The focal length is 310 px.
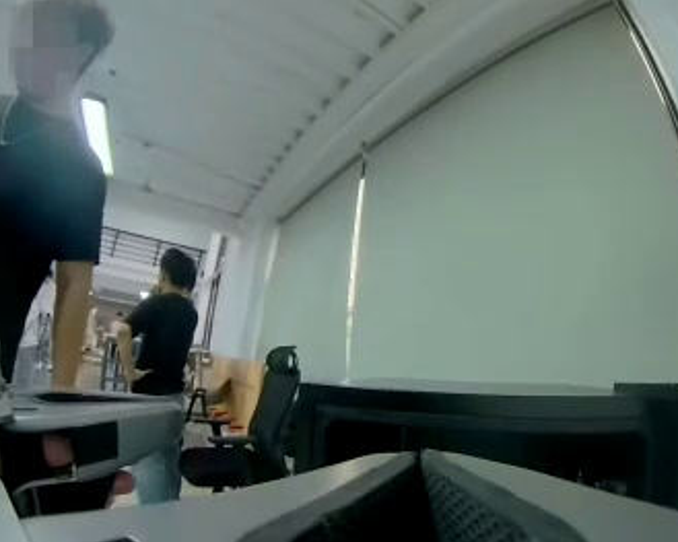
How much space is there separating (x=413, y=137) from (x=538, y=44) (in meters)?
0.888

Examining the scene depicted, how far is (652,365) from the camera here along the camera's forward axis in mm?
544

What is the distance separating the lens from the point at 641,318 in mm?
599

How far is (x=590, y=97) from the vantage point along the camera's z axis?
85.2 cm

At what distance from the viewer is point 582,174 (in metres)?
0.851

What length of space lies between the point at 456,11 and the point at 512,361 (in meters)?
1.731

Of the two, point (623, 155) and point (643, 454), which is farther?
point (623, 155)

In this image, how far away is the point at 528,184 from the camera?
104.5 centimetres

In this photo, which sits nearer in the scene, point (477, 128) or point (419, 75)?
point (477, 128)

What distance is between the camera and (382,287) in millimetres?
1738

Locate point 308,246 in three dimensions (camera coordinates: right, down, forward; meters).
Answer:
(-0.280, -0.223, 2.840)

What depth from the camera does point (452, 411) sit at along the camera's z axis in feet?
0.826

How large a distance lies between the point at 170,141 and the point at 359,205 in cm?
211.8

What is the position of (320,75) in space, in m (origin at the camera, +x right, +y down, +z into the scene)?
(-0.181, -1.371, 2.044)

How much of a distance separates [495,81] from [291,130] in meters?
1.780

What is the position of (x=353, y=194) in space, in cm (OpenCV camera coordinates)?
(9.6, -56.6, 229.0)

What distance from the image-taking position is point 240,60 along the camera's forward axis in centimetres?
200.9

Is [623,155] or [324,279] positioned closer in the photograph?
[623,155]

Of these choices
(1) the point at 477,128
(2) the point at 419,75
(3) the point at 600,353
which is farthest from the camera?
(2) the point at 419,75

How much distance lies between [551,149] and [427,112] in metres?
0.956

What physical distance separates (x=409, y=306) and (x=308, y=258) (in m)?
1.441

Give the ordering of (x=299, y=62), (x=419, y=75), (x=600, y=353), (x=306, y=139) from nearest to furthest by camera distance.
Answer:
(x=600, y=353), (x=419, y=75), (x=299, y=62), (x=306, y=139)

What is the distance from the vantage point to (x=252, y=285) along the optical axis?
11.239 feet
